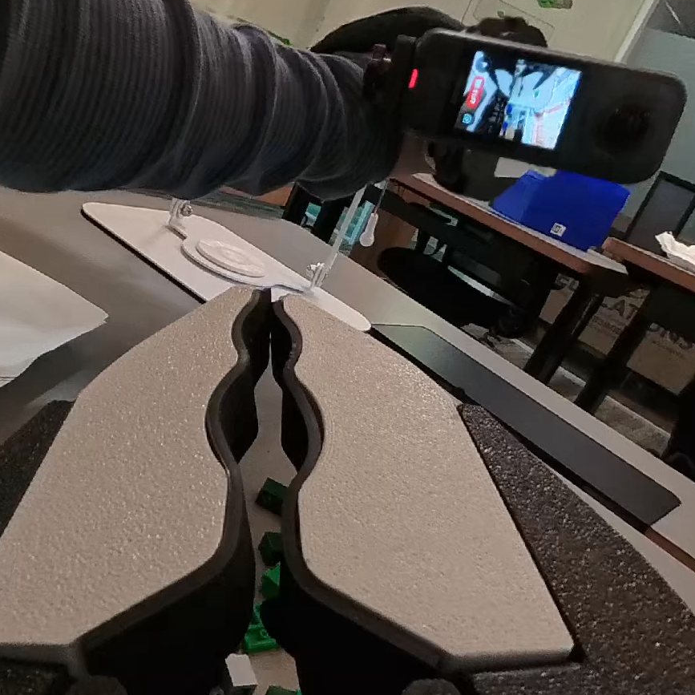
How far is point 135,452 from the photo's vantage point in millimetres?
82

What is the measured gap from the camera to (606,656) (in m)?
0.067

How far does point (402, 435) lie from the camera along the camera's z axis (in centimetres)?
9.1

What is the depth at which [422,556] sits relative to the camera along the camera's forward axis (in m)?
0.074

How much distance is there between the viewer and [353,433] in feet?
0.295
